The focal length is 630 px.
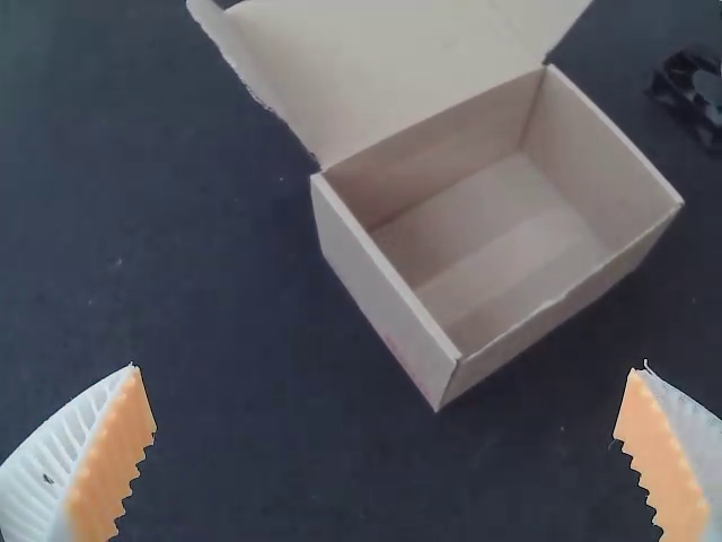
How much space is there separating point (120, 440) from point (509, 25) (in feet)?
1.120

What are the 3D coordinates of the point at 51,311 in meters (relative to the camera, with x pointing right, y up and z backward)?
(-0.236, -0.020, -0.375)

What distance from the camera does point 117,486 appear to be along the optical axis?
0.102m

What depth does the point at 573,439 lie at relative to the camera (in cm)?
35.4

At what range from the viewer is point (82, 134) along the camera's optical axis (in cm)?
44.4

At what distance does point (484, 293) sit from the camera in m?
0.391

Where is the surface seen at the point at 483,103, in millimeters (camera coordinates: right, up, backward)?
(56, 107, -356)

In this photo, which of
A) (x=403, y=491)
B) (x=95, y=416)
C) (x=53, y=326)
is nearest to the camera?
(x=95, y=416)

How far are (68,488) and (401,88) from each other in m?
0.299

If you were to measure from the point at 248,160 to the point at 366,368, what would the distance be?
0.176m

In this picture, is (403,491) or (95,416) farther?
(403,491)

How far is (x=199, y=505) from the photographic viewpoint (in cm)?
32.7

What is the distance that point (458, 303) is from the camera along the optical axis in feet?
1.270

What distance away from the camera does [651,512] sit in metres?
0.332

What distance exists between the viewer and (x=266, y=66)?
12.80 inches

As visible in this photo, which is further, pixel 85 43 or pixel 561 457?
pixel 85 43

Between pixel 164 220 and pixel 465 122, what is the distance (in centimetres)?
21.5

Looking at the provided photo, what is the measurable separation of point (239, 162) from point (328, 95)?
12.9cm

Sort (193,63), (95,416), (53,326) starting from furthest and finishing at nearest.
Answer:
(193,63)
(53,326)
(95,416)

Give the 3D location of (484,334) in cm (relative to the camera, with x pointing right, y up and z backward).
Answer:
(5.9, -3.2, -37.9)

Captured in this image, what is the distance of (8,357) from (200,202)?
7.27 inches

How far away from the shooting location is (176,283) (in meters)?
0.389

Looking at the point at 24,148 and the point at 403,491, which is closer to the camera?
the point at 403,491
